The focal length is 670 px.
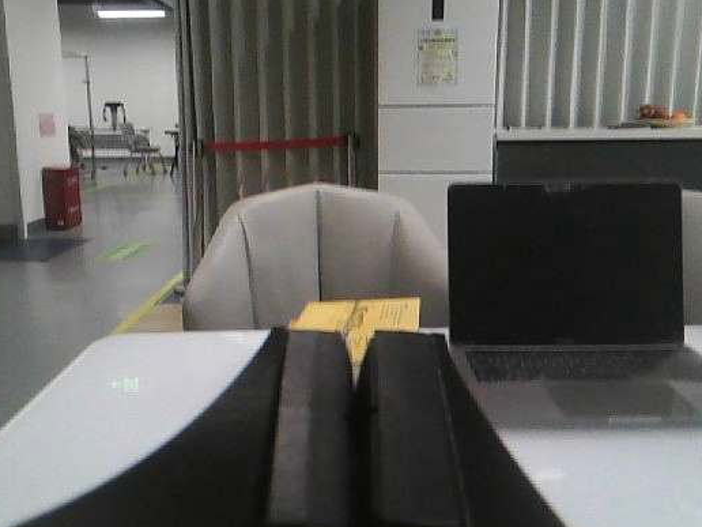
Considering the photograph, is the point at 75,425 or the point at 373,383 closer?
the point at 373,383

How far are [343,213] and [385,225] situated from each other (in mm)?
81

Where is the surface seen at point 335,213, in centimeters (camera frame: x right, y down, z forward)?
(-2.9, -9.2, 121.4)

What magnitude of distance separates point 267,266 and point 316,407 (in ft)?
3.62

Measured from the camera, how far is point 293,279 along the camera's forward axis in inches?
47.81

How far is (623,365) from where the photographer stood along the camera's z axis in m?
0.78

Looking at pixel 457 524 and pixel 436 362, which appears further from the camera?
pixel 436 362

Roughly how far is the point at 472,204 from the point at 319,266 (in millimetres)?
457

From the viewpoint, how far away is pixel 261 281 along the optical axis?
118.9 cm

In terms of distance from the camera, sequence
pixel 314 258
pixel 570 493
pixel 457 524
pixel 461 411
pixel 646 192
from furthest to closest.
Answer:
pixel 314 258, pixel 646 192, pixel 570 493, pixel 461 411, pixel 457 524

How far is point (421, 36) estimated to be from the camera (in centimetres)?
317.0

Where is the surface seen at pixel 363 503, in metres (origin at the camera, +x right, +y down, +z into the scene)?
(0.001, 0.027, 0.076)

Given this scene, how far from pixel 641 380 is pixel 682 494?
21.1cm

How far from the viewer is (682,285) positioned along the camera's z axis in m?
0.85

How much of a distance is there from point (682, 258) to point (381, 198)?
53.4cm

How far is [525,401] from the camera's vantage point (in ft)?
2.28

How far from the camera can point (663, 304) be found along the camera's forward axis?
85.0cm

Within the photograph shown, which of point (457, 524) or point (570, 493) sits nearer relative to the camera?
point (457, 524)

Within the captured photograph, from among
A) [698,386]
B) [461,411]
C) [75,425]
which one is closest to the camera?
[461,411]

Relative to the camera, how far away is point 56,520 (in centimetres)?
6.7

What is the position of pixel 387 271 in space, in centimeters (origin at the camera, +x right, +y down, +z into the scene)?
(6.5, 1.5, 120.8)

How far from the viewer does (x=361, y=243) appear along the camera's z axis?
1211mm

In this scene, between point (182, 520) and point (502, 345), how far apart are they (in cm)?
81.5
